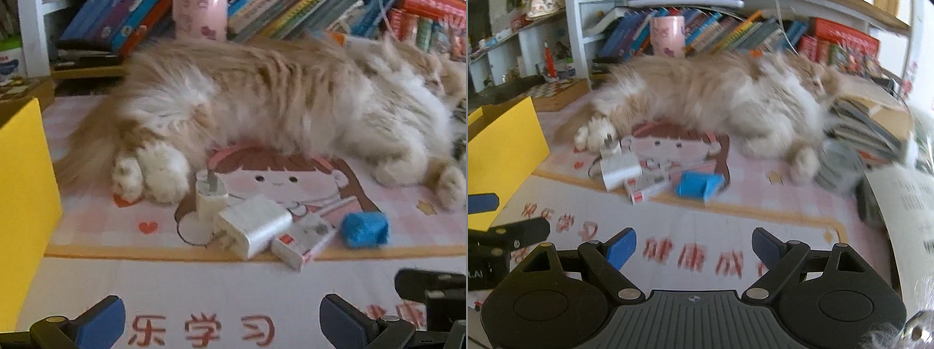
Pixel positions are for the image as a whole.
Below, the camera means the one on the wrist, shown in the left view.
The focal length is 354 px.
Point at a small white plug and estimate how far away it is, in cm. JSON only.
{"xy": [209, 196], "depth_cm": 30.0}
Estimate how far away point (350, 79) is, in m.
0.380
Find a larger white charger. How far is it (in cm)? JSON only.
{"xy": [255, 226], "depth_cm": 27.3}
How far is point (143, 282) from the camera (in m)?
0.257
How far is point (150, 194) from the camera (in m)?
0.331
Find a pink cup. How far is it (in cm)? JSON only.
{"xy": [200, 6], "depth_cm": 47.3}
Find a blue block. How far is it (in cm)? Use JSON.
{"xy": [364, 228], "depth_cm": 28.6}
